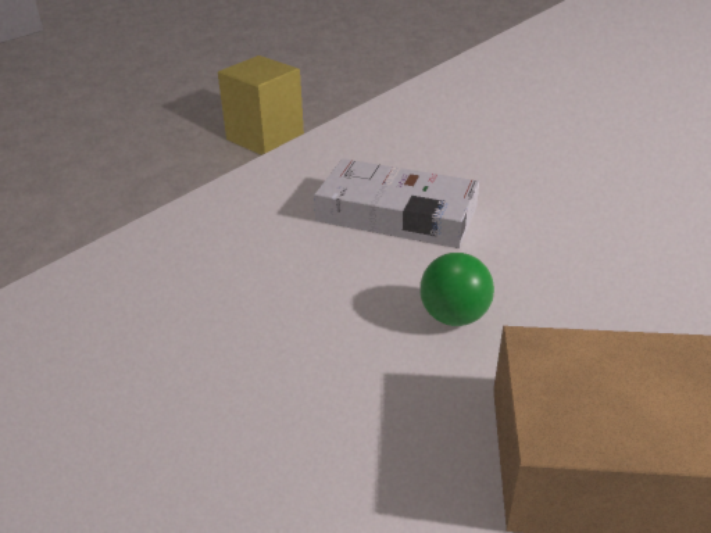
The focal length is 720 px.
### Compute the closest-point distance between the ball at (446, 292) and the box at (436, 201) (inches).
2.5

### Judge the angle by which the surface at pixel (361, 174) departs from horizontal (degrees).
0

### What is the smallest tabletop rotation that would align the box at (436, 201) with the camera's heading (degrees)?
70

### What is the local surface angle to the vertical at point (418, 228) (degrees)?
0

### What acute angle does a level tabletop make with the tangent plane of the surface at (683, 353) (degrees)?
0

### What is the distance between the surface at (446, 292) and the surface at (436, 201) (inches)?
5.7

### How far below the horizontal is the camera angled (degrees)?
37

